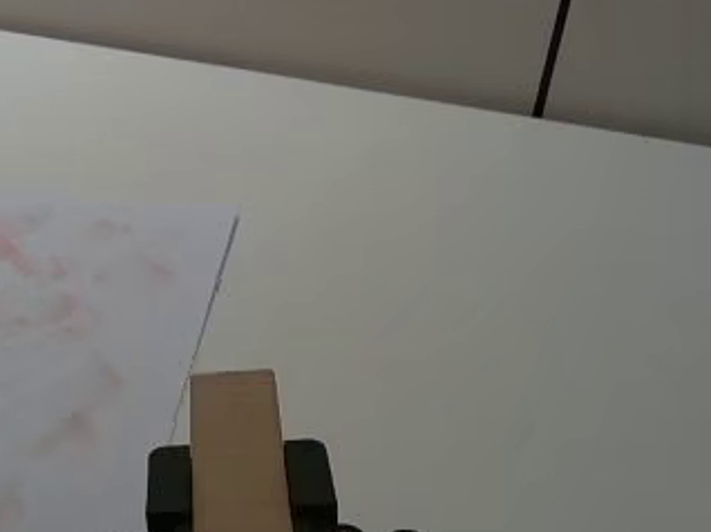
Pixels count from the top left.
please estimate depth for the stamp at (235,492)
[meters] Tell me briefly.
Answer:
The camera is 0.156m from the stamp at (235,492).
please estimate depth for point (108,54)
[meters] Tell me briefly.
Answer:
The camera is 0.460m from point (108,54).
please estimate depth for point (700,168)
[meters] Tell me briefly.
Answer:
The camera is 0.417m from point (700,168).
please estimate depth for point (159,421)
[meters] Tell me briefly.
Answer:
The camera is 0.269m from point (159,421).
please estimate depth for point (224,323)
[meters] Tell me briefly.
Answer:
The camera is 0.306m from point (224,323).
